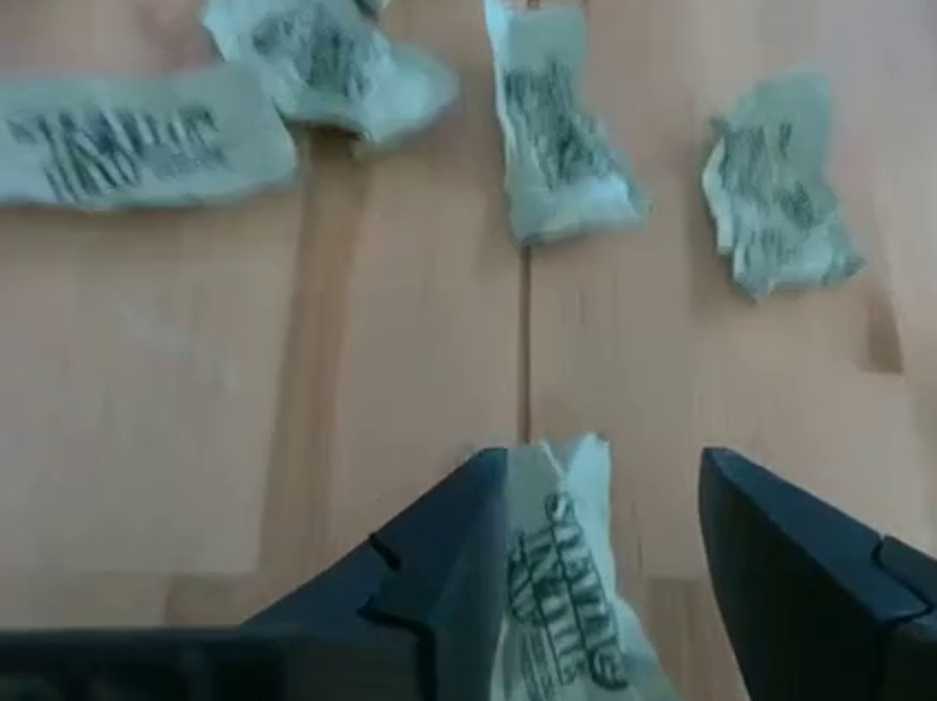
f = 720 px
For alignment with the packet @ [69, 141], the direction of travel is left.
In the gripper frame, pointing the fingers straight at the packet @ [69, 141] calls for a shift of 10 cm to the left and 5 cm up.
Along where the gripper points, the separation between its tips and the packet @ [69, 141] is 4 cm.
